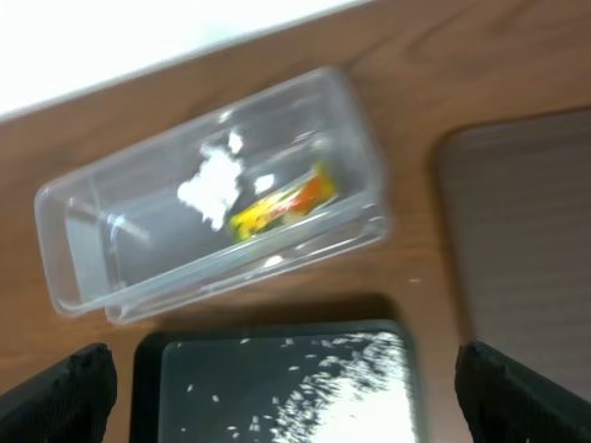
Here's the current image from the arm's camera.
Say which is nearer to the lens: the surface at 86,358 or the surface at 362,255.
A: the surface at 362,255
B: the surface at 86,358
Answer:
B
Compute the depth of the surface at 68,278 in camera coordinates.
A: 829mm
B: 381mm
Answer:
B
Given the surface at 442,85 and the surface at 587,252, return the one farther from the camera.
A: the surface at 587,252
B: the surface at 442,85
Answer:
B
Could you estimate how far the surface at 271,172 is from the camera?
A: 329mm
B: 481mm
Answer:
B
